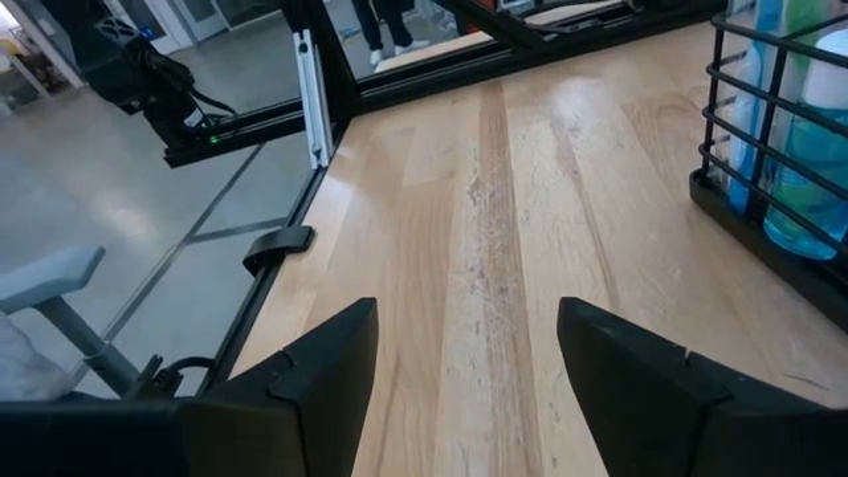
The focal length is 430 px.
How far forward of the tool tip is the white cap, along the tool axis? In centimetres, please. A rough figure will do. Leave out the unit. Answer: 7
Vertical misalignment, gripper frame, to the white cap: how much and which way? In centimetres, please. A rough figure will do. Leave out the unit. Count down as positive. Answer: -5
To center the gripper on the white cap, go left or right? Answer: right
